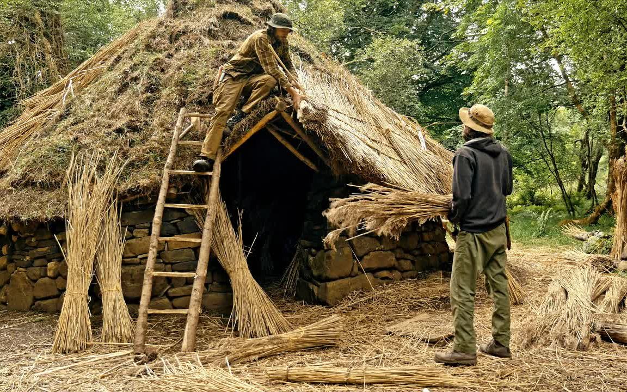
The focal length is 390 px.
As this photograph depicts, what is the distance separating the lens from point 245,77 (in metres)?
4.01

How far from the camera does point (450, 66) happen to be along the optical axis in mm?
12750

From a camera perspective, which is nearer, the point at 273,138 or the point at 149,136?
the point at 149,136

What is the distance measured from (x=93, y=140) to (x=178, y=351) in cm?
267

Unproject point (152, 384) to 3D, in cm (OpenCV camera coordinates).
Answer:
(-109, 128, 267)

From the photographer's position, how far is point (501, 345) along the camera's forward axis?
9.29 ft

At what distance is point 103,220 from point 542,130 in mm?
8858

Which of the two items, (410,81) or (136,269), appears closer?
(136,269)

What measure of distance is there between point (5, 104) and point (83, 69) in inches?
118

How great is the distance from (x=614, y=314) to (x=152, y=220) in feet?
14.3

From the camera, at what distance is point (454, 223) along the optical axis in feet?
9.26

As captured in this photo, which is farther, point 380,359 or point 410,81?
point 410,81

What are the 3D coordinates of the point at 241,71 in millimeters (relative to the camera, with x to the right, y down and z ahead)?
(-719, -1254, 3957)

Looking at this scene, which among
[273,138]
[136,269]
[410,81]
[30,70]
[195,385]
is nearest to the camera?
[195,385]

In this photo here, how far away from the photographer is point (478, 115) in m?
2.82

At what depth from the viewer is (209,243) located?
3.67 m

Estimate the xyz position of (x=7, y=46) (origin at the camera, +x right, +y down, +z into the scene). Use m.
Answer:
(-6.27, -3.06, 8.07)

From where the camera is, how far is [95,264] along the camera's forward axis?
12.5 ft

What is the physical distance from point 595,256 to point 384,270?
9.52 feet

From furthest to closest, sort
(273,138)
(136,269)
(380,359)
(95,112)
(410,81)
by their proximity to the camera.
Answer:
(410,81)
(273,138)
(95,112)
(136,269)
(380,359)

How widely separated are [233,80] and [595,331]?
3844 millimetres

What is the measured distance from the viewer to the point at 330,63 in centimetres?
612

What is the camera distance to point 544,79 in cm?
839
